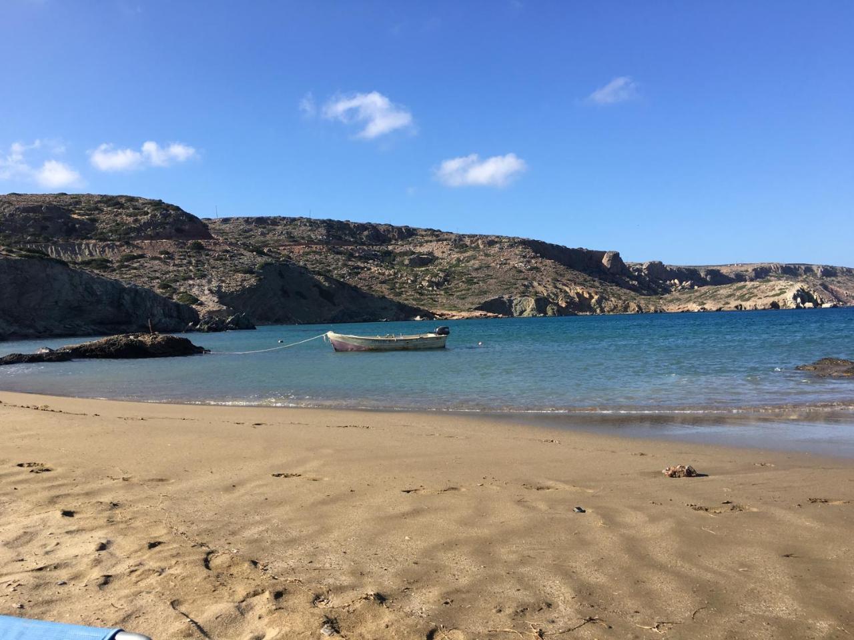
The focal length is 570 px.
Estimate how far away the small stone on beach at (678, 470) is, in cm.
594.1
